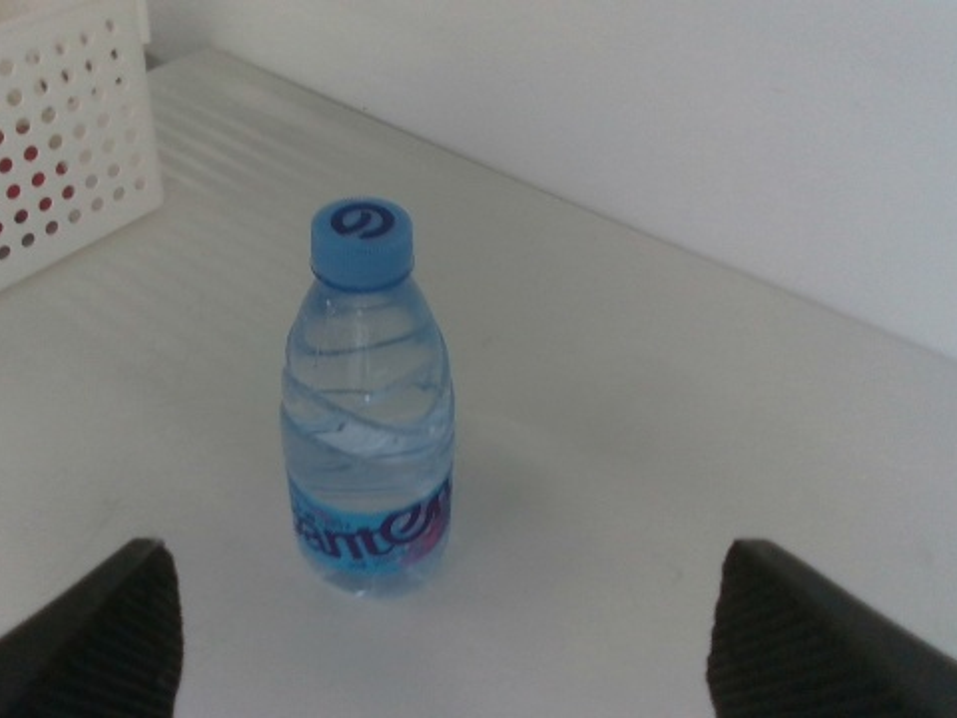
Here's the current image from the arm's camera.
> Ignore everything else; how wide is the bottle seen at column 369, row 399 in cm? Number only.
5.7
